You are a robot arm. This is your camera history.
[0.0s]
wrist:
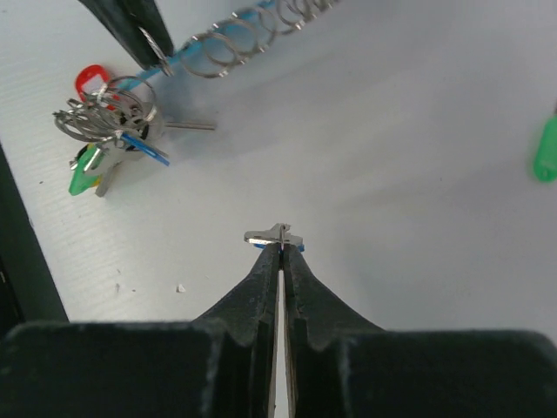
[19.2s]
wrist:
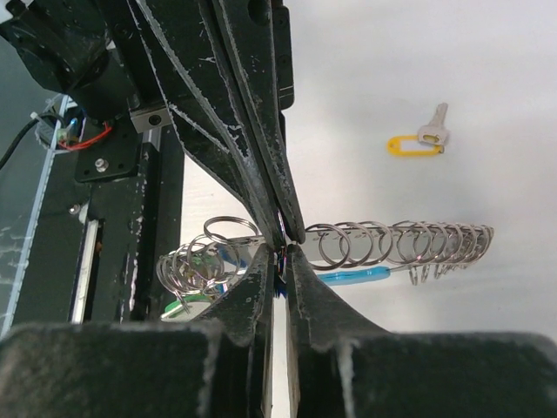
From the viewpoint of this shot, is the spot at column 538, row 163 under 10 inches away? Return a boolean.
false
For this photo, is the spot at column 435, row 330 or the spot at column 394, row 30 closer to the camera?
the spot at column 435, row 330
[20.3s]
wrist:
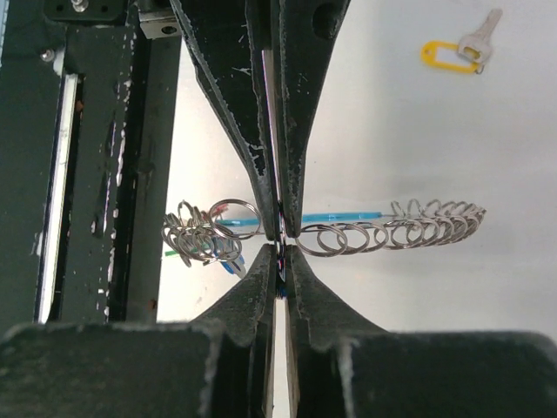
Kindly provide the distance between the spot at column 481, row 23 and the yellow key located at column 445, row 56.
1.6 inches
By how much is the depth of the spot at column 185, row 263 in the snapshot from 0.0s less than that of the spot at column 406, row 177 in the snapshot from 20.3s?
2.4 inches
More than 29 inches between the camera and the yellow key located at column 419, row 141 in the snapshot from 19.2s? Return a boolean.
false
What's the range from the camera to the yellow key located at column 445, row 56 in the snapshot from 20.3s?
12.1 inches
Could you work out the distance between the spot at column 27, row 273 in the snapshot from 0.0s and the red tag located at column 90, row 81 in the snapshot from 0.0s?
5.2 inches
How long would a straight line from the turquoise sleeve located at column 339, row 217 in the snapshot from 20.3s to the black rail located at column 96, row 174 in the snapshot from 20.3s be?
8.2 inches
